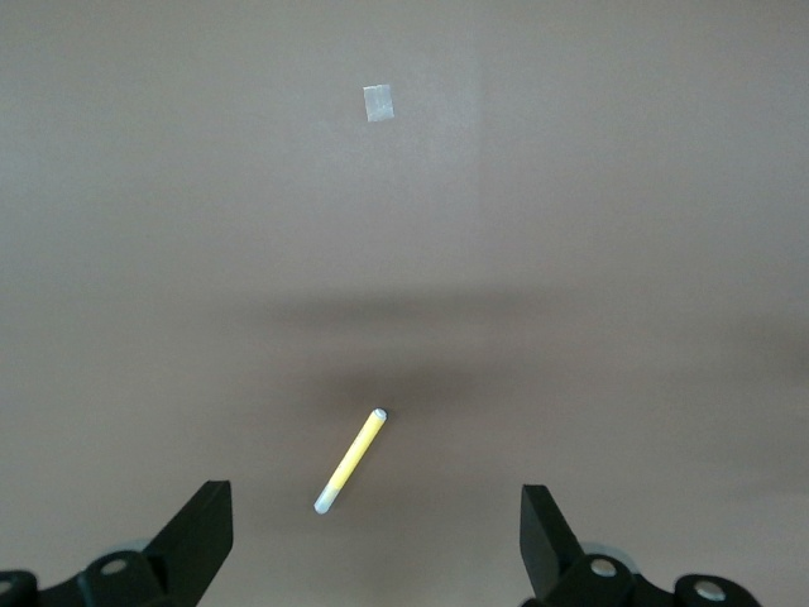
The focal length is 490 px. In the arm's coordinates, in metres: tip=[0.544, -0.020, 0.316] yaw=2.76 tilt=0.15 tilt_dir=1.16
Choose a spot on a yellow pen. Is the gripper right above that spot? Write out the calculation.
Yellow pen: at (350, 462)
Spot straight below the gripper: (398, 295)
Error right in the image ~ -0.053 m
Error up in the image ~ -0.173 m
Image right, in the arm's axes = (cos(yaw), sin(yaw)) = (cos(2.76), sin(2.76)) = (-0.928, 0.372)
Image up, in the arm's axes = (-sin(yaw), cos(yaw)) = (-0.372, -0.928)
Move = error right * image right + error up * image up = -0.053 * (-0.928, 0.372) + (-0.173) * (-0.372, -0.928) = (0.114, 0.141) m
New position = tip + move = (0.544, -0.020) + (0.114, 0.141) = (0.658, 0.121) m
Distance to move = sqrt(0.114**2 + 0.141**2) = 0.181 m
Lined up (within 0.02 m)? 0.181 >= 0.02, so no
